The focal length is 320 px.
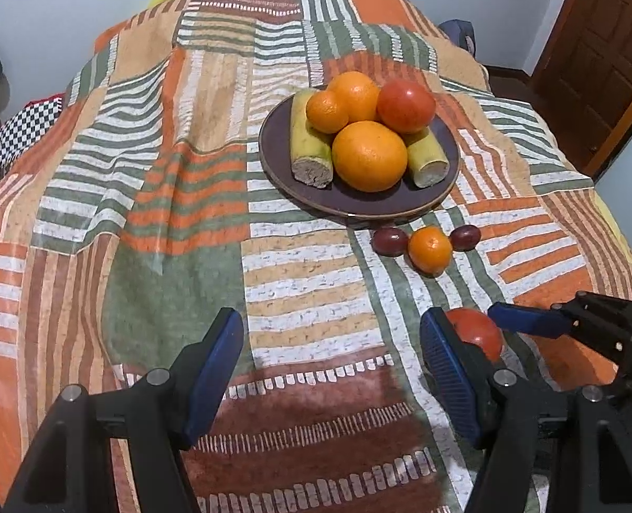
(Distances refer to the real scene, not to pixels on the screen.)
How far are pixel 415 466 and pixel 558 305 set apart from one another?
131 millimetres

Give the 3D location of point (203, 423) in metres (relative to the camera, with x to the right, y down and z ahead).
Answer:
(-0.030, 0.044, 0.072)

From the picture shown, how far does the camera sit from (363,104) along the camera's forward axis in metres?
0.257

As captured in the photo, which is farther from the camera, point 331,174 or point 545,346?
point 331,174

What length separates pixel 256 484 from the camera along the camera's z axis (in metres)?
0.146

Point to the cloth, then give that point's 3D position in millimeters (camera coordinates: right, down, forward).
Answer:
[174,217], at (-119, -31, 252)

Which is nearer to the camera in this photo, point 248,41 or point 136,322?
point 136,322

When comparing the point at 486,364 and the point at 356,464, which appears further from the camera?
the point at 356,464

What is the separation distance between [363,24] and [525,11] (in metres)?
1.740

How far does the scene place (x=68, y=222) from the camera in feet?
0.752

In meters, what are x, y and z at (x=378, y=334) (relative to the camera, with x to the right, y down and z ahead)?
(0.040, 0.051, 0.204)

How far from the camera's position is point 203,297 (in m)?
0.220

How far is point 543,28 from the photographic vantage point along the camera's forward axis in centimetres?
128.3

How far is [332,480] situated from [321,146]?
0.794 feet

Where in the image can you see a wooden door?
(630, 18)

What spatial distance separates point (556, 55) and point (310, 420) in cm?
230.6

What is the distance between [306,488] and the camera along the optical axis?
148 millimetres

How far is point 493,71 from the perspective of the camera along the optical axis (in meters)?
1.591

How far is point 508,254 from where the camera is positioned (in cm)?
23.9
